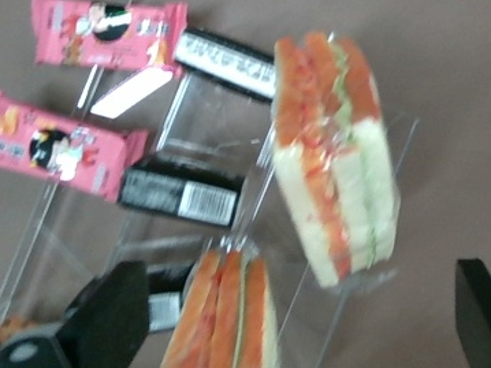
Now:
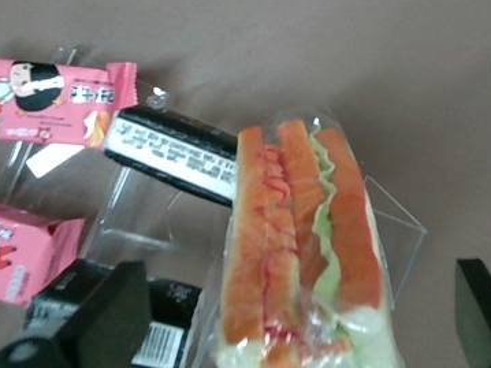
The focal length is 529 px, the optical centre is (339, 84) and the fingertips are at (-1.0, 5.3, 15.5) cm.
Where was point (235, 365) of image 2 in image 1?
[286, 161]
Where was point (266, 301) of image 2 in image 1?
[303, 125]
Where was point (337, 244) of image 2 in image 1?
[349, 95]
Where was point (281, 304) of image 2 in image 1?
[313, 126]
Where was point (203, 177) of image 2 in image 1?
[248, 78]
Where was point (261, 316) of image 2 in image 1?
[301, 131]
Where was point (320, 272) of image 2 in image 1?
[338, 109]
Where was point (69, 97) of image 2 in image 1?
[135, 32]
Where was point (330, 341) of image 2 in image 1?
[344, 147]
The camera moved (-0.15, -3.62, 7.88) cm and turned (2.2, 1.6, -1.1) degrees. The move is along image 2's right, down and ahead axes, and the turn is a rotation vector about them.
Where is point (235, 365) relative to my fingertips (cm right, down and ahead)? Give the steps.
Match in image 1: (286, 161)
Lens distortion: small
With the camera's turn undone = (286, 161) rotated by (-2.2, -1.6, 1.1) degrees = (269, 181)
Parallax in y = 181 − 365 = -184 px
Pixels from centre = 181 − 84 = 97 px
Depth = (focal length × move down − pixels from centre × move ahead) ÷ parallax = (529 × (-3.62) − 97 × 7.88) ÷ (-184) = (-1914.98 − 764.36) ÷ (-184) = -2679.34 ÷ (-184) = 14.6 cm
Right of the camera = (x − centre x) × depth ÷ focal length = (235 − 339) × 14.6 ÷ 529 = -2.9 cm
Down from the camera = (y − centre y) × depth ÷ focal length = (365 − 84) × 14.6 ÷ 529 = 7.8 cm
Offset = (right, down, depth) − fingertips = (-2.9, 7.8, 14.6) − (-1.0, 5.3, 15.5) = (-1.9, 2.5, -0.9) cm
Between the fingers? no
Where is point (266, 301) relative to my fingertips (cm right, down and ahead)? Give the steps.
Match in image 1: (303, 125)
Lens distortion: small
With the camera's turn undone = (303, 125) rotated by (-2.2, -1.6, 1.1) degrees = (287, 145)
Parallax in y = 145 − 301 = -156 px
Pixels from centre = 145 − 84 = 61 px
Depth = (focal length × move down − pixels from centre × move ahead) ÷ parallax = (529 × (-3.62) − 61 × 7.88) ÷ (-156) = (-1914.98 − 480.68) ÷ (-156) = -2395.66 ÷ (-156) = 15.4 cm
Right of the camera = (x − centre x) × depth ÷ focal length = (266 − 339) × 15.4 ÷ 529 = -2.1 cm
Down from the camera = (y − centre y) × depth ÷ focal length = (301 − 84) × 15.4 ÷ 529 = 6.3 cm
Offset = (right, down, depth) − fingertips = (-2.1, 6.3, 15.4) − (-1.0, 5.3, 15.5) = (-1.1, 1.0, -0.1) cm
Between the fingers? yes
